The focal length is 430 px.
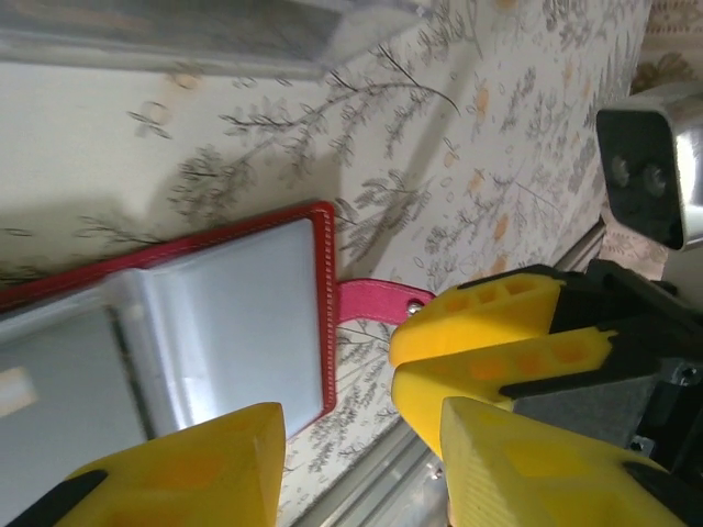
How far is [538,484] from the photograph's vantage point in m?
0.058

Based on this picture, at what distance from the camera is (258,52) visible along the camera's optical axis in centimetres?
13.1

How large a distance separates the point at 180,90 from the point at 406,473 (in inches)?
11.79

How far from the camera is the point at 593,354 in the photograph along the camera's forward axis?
115 millimetres

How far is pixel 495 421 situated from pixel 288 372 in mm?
108

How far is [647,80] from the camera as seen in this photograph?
51.3 cm

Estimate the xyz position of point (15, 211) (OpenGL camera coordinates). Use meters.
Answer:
(-0.078, 0.012, -0.097)

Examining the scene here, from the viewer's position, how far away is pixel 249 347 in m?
0.152

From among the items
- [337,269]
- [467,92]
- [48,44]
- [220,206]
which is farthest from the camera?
[467,92]

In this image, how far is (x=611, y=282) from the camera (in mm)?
153

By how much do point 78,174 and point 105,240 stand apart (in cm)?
1.9

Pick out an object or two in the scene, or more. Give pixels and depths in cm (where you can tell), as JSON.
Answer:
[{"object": "clear box", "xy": [221, 33]}, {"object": "red snap strap", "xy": [377, 299], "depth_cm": 19.6}]

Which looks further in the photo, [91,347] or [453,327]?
[453,327]

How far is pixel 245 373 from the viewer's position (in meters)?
0.154

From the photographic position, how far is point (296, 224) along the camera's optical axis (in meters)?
0.152

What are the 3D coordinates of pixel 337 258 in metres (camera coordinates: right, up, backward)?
(-0.008, 0.002, -0.188)

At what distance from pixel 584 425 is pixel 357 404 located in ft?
0.477

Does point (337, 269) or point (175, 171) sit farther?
point (337, 269)
